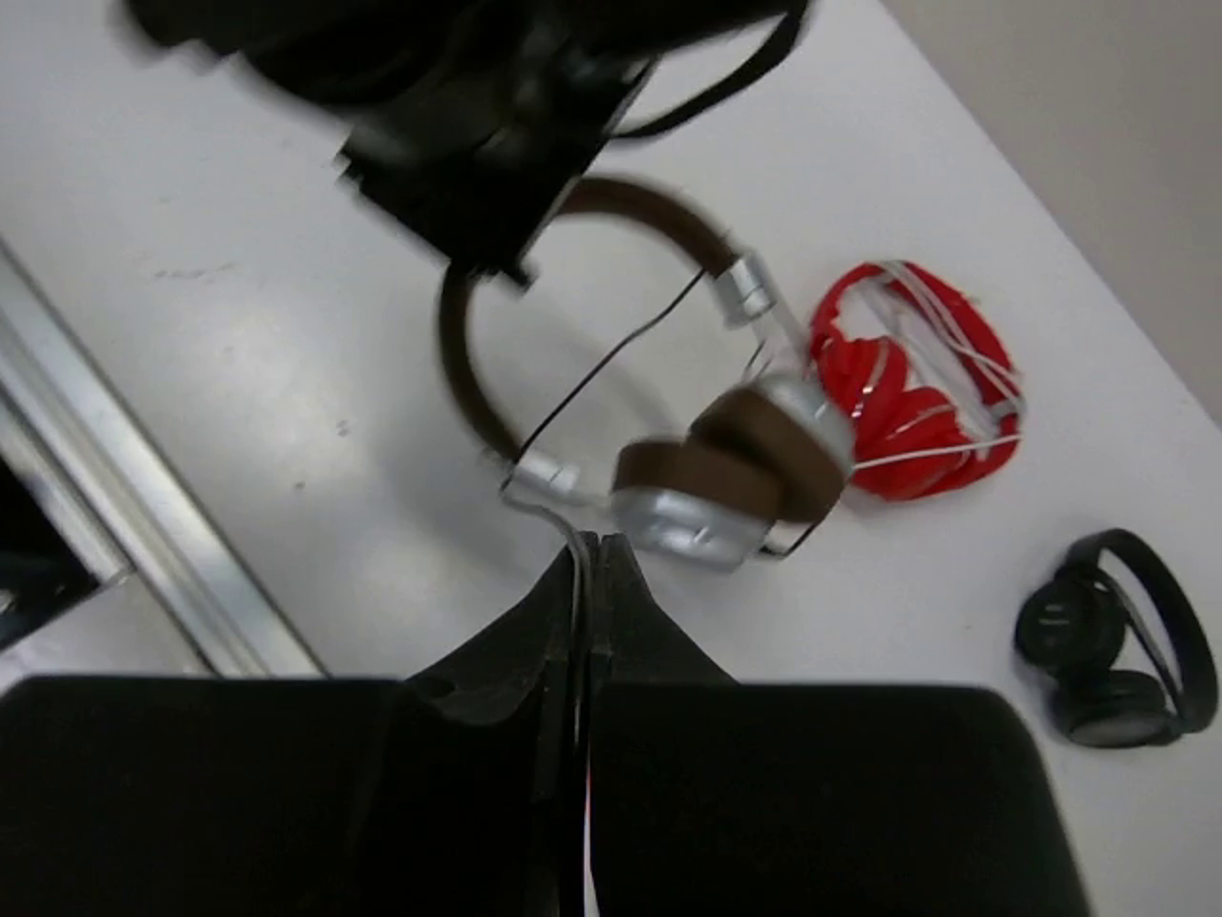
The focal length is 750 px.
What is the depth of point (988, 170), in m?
0.664
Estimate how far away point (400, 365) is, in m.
0.450
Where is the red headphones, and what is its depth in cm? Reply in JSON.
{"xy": [913, 449], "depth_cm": 46.6}
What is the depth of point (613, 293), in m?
0.509
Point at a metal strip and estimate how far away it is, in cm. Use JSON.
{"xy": [52, 383], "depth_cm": 39.0}
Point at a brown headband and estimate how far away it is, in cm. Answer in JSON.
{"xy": [634, 201], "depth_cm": 34.2}
